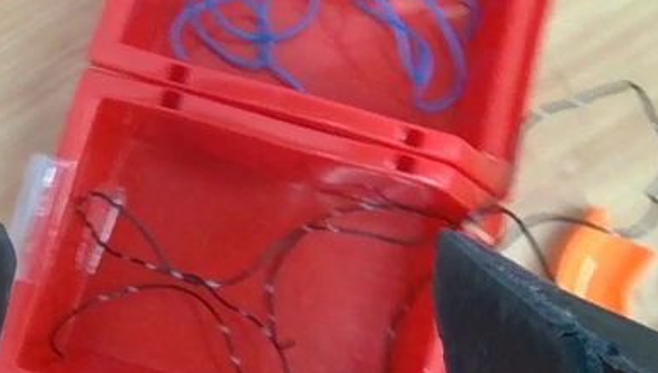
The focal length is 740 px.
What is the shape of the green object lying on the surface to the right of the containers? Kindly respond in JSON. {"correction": "The object to the right of the containers is orange, not green.", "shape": "curved"}
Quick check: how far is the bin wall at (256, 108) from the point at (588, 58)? About 0.188 m
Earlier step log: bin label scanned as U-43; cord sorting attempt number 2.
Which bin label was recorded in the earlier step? U-43
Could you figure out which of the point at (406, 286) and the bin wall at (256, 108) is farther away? The point at (406, 286)
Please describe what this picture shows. The picture shows red plastic bins on a light wooden surface, holding dark flecked cord and blue cord, with an orange object to the right and dark gripper fingers at the edges.
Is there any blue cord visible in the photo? Yes, there is.
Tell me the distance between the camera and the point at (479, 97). About 0.328 m
